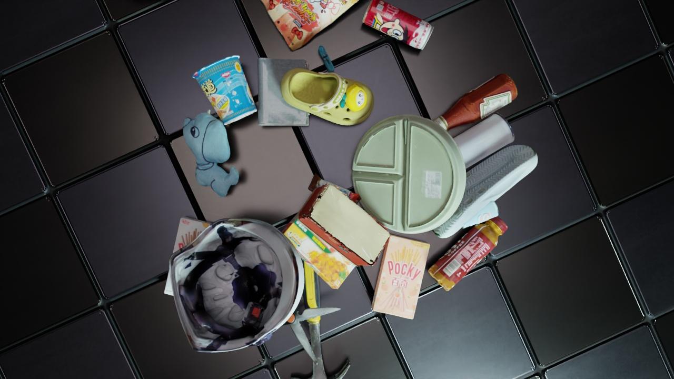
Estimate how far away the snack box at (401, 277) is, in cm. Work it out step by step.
Endpoints: (408, 238), (391, 315)
Real span ≈ 15.8 cm
Span in the image = √((408 − 391)² + (315 − 238)²) = 79 px
Focal length ≈ 480 px
Depth = focal length × real span ÷ span in the image = 480 × 15.8 ÷ 79 = 96.0 cm
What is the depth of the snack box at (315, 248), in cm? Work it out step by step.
Endpoints: (285, 228), (346, 278)
Real span ≈ 15.4 cm
Span in the image = √((346 − 285)² + (278 − 228)²) = 79 px
Depth = focal length × real span ÷ span in the image = 480 × 15.4 ÷ 79 = 93.6 cm
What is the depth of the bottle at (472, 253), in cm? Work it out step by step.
Endpoints: (437, 281), (501, 220)
Real span ≈ 17.8 cm
Span in the image = √((501 − 437)² + (281 − 220)²) = 88 px
Depth = focal length × real span ÷ span in the image = 480 × 17.8 ÷ 88 = 97.1 cm
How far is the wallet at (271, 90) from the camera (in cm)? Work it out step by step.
Endpoints: (283, 59), (283, 126)
Real span ≈ 13.3 cm
Span in the image = 126 − 59 = 67 px
Depth = focal length × real span ÷ span in the image = 480 × 13.3 ÷ 67 = 95.3 cm
